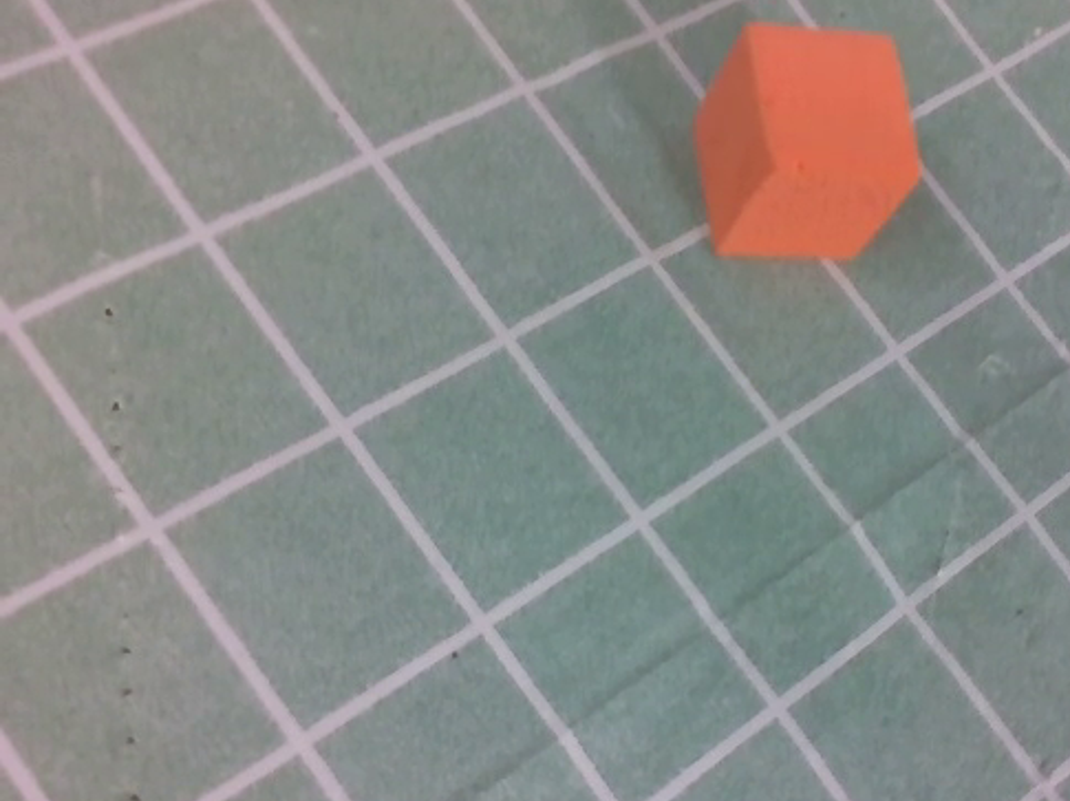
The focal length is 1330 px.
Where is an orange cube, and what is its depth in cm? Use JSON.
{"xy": [804, 146], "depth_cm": 28.1}
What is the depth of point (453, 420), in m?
0.28
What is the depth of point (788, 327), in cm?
31.2
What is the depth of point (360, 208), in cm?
28.6
